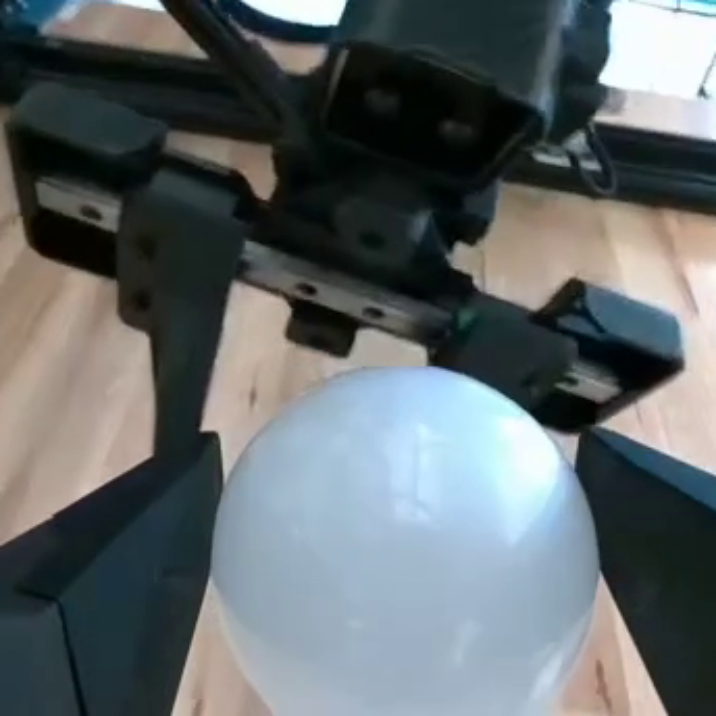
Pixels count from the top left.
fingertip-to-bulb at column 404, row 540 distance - 2.2 cm
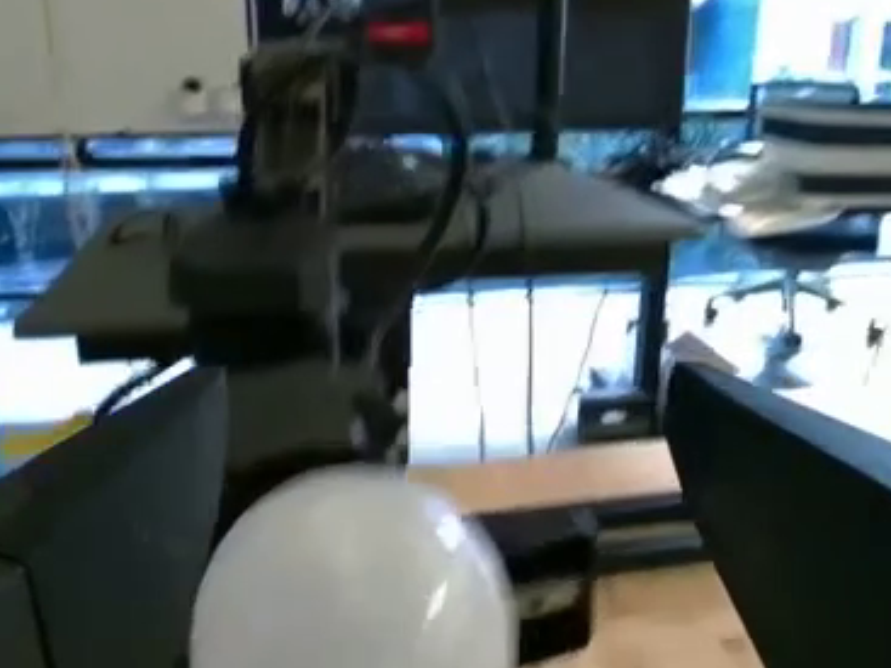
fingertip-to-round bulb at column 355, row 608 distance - 4.6 cm
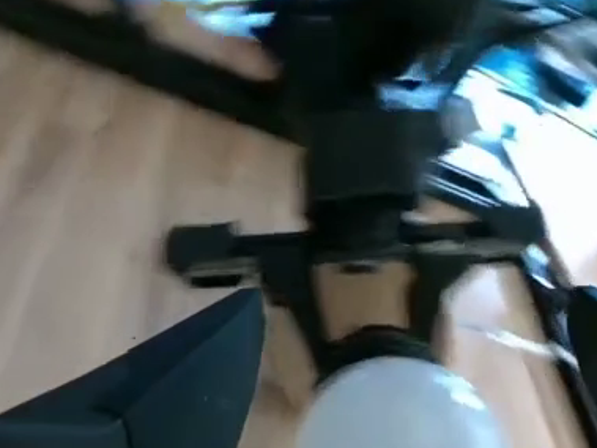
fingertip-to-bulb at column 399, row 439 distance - 3.8 cm
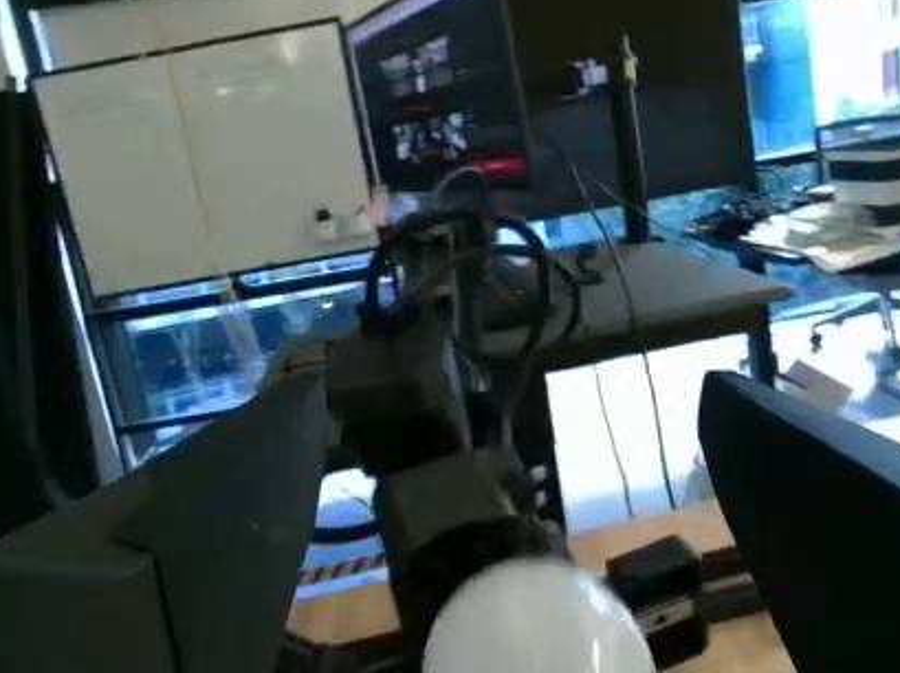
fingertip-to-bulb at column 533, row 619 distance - 8.9 cm
